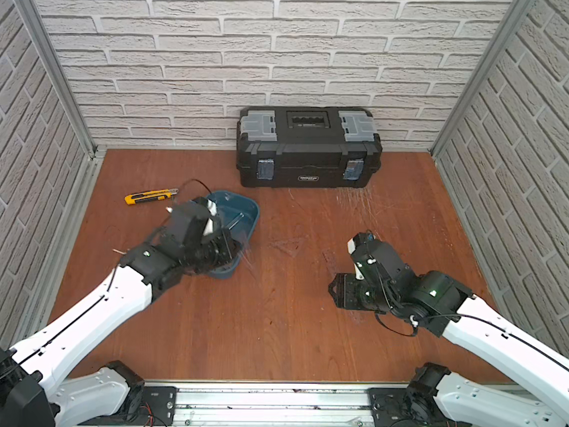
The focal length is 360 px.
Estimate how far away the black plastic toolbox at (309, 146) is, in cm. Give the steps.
Real size ≈ 24.9 cm
Edge pixels: (309, 105), (309, 188)
Apparent size = 188 - 105 = 83 px
Distance = focal length · real size / apparent size = 360 · 24.9 / 83 = 108.0 cm
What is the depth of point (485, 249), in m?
1.023
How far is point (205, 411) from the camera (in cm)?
76.5
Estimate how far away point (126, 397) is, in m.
0.642
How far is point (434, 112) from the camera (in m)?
1.149
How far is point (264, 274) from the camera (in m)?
0.942
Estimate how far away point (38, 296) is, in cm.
95.5
